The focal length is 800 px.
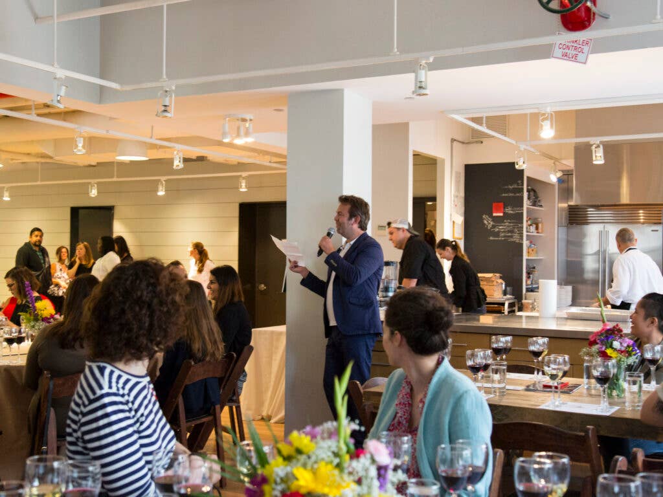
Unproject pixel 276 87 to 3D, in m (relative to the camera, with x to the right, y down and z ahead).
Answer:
(-0.40, -1.17, 5.79)

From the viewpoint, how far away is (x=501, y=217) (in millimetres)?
10641

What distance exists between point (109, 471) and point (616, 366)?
94.8 inches

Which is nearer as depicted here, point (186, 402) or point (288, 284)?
point (186, 402)

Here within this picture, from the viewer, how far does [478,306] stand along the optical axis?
835 cm

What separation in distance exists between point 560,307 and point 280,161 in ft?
15.3

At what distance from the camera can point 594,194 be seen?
9.81 m

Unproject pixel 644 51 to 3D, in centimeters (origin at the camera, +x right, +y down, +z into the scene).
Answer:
(182, -114, 464)

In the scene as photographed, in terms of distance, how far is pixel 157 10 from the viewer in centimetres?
627

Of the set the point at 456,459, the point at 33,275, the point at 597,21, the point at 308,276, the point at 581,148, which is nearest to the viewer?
the point at 456,459

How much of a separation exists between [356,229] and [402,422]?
9.26ft

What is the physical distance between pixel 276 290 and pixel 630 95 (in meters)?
7.71

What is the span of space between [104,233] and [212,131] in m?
6.93

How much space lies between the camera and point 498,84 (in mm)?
5566

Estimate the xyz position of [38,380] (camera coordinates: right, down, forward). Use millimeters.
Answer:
(-1589, 718, 4340)

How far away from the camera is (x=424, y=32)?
515 cm

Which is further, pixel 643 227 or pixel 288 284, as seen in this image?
pixel 643 227

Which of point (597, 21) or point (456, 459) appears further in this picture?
point (597, 21)

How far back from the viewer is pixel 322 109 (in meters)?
5.88

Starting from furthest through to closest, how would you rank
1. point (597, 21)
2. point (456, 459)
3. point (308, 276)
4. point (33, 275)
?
point (33, 275) → point (308, 276) → point (597, 21) → point (456, 459)

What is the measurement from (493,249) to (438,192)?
3.89 feet

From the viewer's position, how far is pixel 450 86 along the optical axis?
5.62 meters

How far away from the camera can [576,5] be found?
14.4 ft
